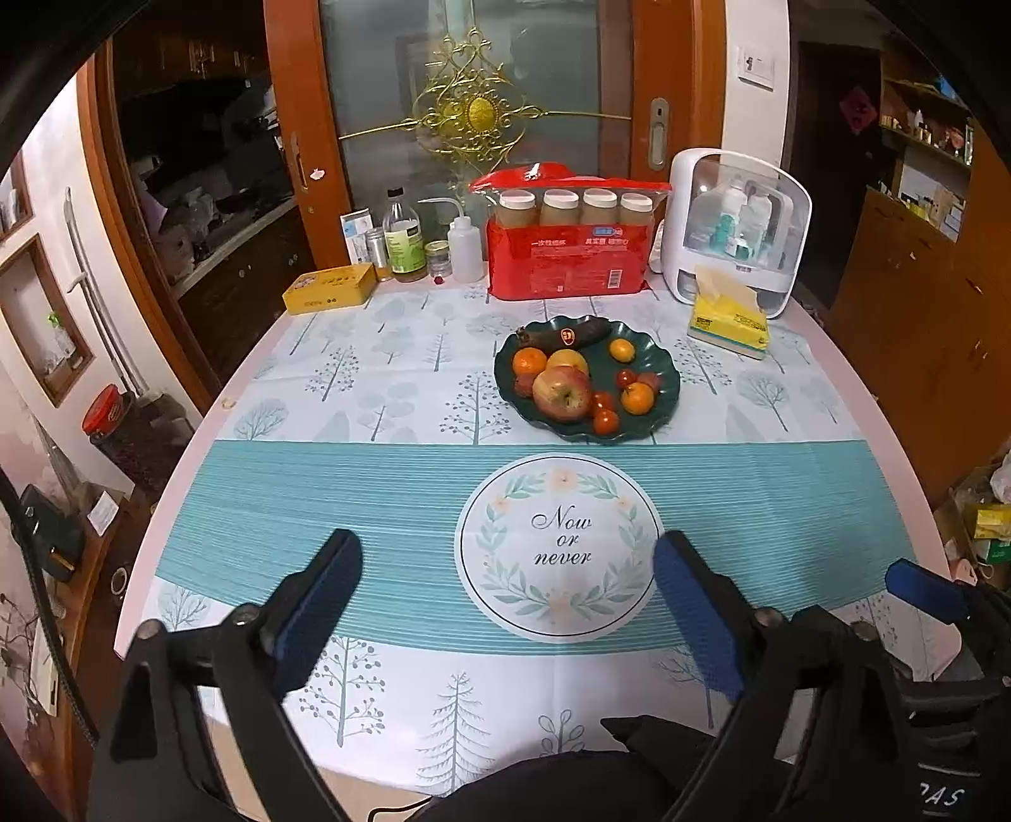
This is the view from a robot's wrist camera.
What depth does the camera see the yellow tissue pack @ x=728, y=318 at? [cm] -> Somewhere near 51.3 cm.
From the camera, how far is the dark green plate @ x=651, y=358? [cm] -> It's about 50.7 cm away.
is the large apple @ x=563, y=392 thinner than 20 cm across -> Yes.
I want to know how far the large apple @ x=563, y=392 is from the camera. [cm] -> About 40.7 cm.
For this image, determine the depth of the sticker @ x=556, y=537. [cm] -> I'd say 35.8 cm.
